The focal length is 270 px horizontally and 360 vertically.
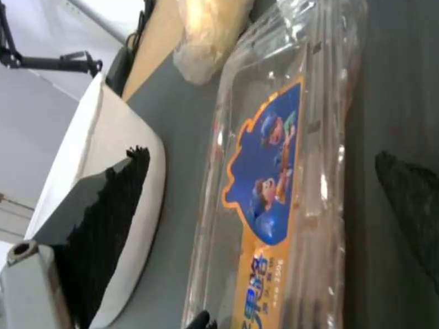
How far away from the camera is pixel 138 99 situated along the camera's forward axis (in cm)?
52.7

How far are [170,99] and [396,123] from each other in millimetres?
314

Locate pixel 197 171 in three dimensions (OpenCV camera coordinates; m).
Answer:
(-0.022, 0.005, 0.280)

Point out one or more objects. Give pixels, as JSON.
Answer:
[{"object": "box", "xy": [271, 168]}]

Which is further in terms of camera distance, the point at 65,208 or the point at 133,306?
the point at 133,306

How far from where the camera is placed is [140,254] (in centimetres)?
26.9

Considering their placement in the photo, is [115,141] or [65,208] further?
[115,141]

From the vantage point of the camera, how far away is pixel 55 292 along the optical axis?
71 mm

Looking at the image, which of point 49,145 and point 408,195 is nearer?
point 408,195

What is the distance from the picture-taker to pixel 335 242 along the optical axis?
0.12 metres

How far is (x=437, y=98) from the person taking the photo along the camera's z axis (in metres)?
0.12

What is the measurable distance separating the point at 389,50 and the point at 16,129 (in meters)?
1.20

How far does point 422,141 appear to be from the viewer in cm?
12.0

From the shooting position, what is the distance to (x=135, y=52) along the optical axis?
72.2cm

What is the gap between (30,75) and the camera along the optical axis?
43.42 inches

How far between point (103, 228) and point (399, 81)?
14.9 cm

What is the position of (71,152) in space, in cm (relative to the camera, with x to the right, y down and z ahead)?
(-20.4, -1.3, 39.2)

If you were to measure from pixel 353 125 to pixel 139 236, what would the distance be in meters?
0.21
